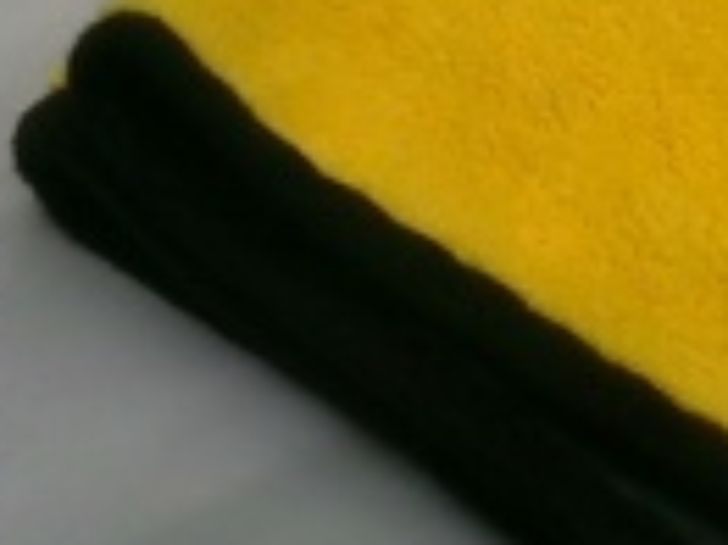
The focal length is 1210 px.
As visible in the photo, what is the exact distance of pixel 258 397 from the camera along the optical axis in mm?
153

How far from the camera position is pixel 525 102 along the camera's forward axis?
18.3 centimetres

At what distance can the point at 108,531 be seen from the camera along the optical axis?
0.140 m

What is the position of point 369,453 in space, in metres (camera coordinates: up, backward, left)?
(-0.022, -0.151, -0.001)

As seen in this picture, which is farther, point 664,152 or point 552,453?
point 664,152

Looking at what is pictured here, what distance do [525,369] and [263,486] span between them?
0.115ft

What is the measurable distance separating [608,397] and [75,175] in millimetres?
76

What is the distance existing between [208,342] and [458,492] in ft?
0.121

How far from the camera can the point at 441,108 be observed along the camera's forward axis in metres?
0.180

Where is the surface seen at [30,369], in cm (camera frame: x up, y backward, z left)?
(-1.2, -14.9, 4.1)

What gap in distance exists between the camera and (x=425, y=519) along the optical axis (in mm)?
147

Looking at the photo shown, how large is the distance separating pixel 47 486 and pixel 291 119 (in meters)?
0.063

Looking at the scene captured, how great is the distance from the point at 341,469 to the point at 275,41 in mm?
68

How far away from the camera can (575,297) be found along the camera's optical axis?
16.5 centimetres

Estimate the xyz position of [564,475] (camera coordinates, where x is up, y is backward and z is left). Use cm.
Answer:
(-2.4, -14.8, -2.4)

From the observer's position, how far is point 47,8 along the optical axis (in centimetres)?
18.3

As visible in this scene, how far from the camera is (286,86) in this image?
17.7 centimetres

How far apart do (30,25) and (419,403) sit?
0.084 metres

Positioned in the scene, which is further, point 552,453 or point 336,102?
point 336,102

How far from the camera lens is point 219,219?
16.1 cm
